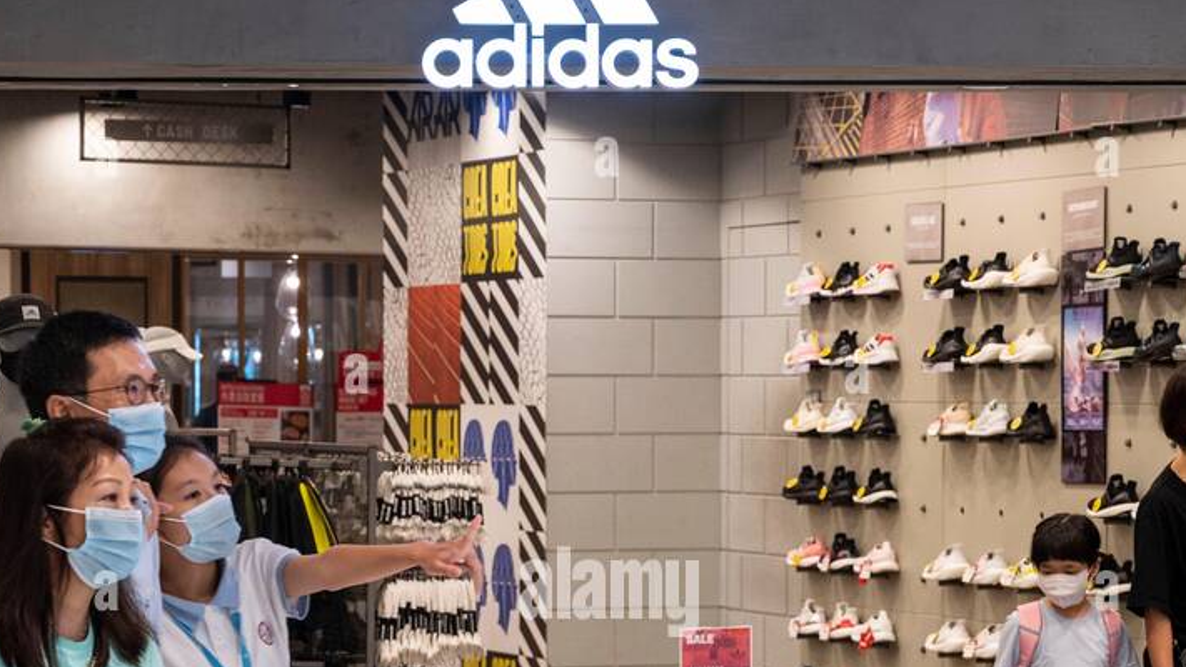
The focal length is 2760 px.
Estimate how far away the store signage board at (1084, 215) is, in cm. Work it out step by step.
Endpoints: (1084, 187), (1084, 252)
Actual span ≈ 26.0 cm
Span in pixels = 252 − 187 = 65 px
Depth = focal length × actual span ÷ span in pixels = 2760 × 26.0 ÷ 65 = 1104.0 cm
